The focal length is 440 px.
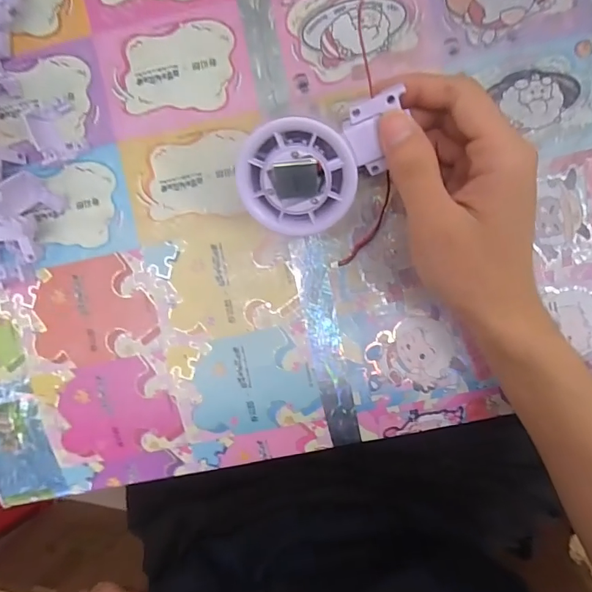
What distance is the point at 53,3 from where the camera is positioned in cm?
27.0

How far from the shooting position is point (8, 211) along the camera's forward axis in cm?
25.5

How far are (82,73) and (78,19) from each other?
0.032 metres

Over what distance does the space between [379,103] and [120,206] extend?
16.9cm

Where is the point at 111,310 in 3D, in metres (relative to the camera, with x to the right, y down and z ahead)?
(-0.118, 0.010, 0.281)

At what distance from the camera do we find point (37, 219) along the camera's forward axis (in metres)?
0.275

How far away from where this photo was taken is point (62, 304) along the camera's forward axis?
0.282 metres

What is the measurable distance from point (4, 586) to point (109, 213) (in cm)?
81.4

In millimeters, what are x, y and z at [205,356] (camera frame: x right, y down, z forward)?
(-58, 39, 281)

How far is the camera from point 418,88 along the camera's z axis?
0.702ft

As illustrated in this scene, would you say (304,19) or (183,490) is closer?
(304,19)

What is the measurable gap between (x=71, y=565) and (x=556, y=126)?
3.297ft

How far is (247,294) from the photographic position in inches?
10.94

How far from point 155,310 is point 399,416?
17.2 cm

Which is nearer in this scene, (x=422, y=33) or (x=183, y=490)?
(x=422, y=33)

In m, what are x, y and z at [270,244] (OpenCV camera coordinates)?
(-0.016, -0.032, 0.275)

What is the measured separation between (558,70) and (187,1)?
0.745ft

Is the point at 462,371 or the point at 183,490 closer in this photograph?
the point at 462,371

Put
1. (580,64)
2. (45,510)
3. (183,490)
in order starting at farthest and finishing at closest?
(45,510), (183,490), (580,64)

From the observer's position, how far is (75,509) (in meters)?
1.081

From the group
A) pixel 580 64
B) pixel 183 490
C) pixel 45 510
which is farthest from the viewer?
pixel 45 510

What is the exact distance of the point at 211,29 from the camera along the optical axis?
0.882 ft

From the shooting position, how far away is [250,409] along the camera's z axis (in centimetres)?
28.2
